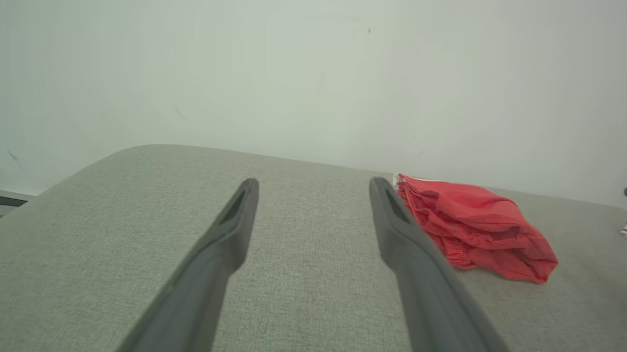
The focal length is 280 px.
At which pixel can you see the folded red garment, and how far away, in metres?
(475, 225), 0.270 metres

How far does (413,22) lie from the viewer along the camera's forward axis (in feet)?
1.82

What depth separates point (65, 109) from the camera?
63.7cm

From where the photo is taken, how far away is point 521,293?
271 millimetres

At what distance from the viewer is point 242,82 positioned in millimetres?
607

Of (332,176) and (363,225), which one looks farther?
(332,176)

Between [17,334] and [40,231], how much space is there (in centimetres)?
12.9

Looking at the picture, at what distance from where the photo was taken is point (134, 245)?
10.47 inches

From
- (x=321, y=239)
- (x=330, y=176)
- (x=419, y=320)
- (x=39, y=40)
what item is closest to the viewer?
(x=419, y=320)

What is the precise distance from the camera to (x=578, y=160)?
661 millimetres

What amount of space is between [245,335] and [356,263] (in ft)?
0.40

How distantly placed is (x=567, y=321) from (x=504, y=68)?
0.53 meters

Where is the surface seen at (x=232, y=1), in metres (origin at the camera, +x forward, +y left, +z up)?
(0.545, 0.163, 0.353)

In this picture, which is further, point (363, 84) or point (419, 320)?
point (363, 84)

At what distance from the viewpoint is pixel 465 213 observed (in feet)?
0.90

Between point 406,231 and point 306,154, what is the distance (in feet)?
1.96

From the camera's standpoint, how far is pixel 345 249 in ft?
0.96

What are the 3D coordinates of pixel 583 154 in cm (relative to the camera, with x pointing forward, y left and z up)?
(65.5, -66.6, 5.4)
